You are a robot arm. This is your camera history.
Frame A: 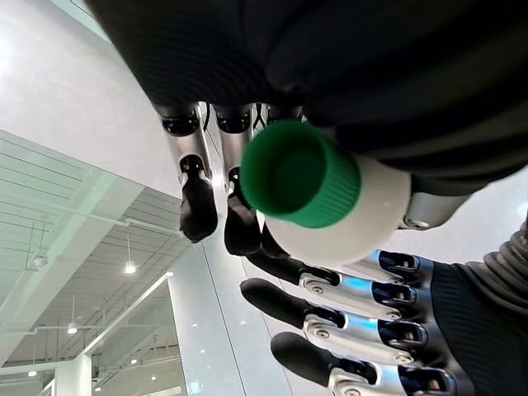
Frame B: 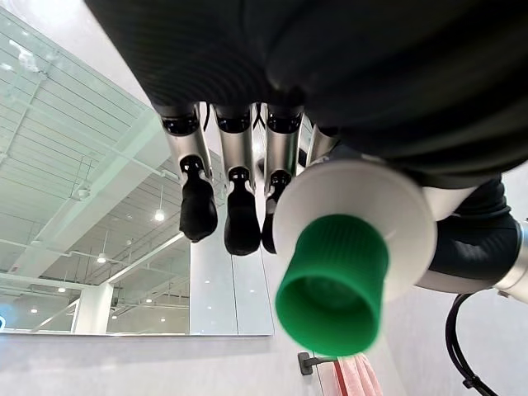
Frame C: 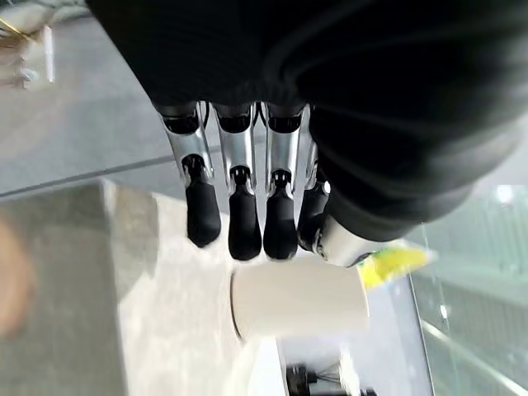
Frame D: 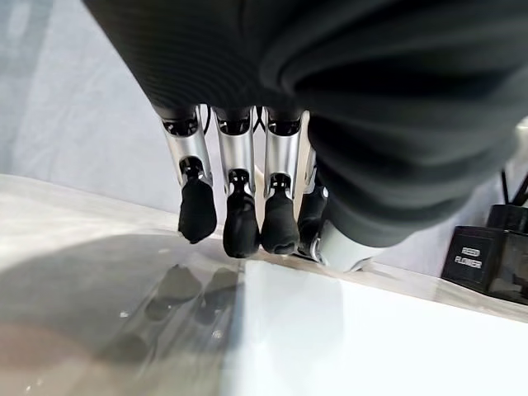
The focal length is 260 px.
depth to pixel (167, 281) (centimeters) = 8.1
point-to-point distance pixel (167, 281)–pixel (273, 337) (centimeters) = 3.7
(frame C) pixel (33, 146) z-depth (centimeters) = 60.6
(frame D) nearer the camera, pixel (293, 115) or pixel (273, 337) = pixel (273, 337)
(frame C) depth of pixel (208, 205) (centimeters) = 12.4
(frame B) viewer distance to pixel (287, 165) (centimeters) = 13.0
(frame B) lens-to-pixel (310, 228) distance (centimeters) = 9.5
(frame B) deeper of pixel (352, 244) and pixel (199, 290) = pixel (199, 290)
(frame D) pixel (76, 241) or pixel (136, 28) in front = pixel (136, 28)
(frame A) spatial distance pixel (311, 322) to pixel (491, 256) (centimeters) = 10.7
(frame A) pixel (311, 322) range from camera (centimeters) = 15.2
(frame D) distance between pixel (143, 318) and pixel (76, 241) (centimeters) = 5.0
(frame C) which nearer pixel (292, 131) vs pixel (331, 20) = pixel (331, 20)
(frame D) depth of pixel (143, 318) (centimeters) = 6.2
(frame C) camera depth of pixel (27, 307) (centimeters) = 10.0
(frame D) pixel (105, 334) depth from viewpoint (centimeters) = 5.4
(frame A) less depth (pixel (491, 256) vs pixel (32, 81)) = pixel (491, 256)
